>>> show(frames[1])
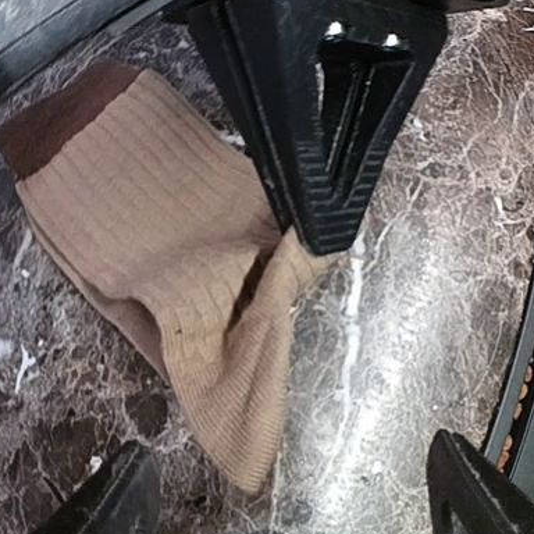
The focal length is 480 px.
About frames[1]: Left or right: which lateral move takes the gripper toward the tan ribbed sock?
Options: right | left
left
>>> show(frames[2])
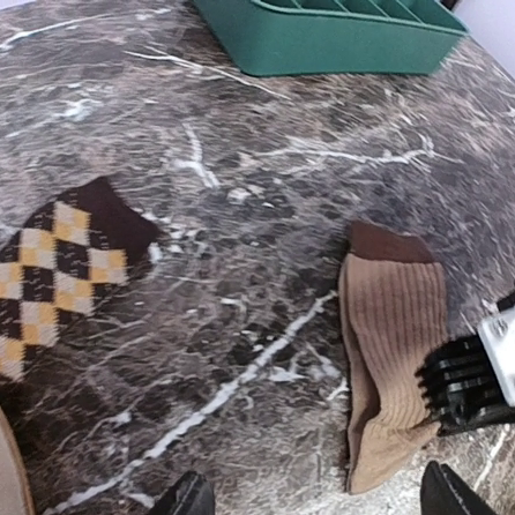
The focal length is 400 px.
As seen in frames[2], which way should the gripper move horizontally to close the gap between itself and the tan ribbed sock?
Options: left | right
right
